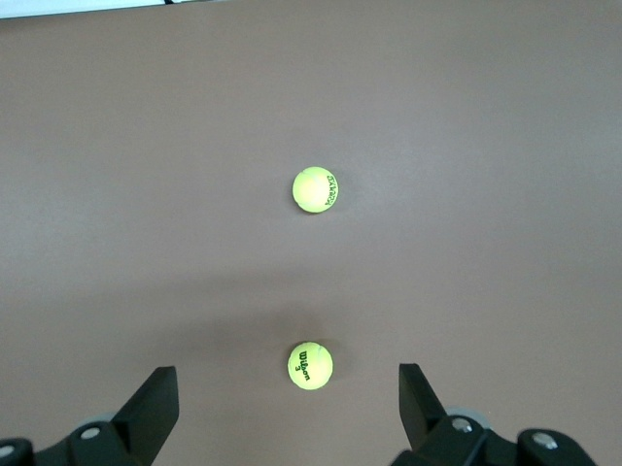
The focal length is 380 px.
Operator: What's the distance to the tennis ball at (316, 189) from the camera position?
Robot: The range from the camera to the tennis ball at (316, 189) is 53.3 cm.
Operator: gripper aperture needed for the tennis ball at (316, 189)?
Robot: Measured across, the tennis ball at (316, 189) comes to 6.5 cm.
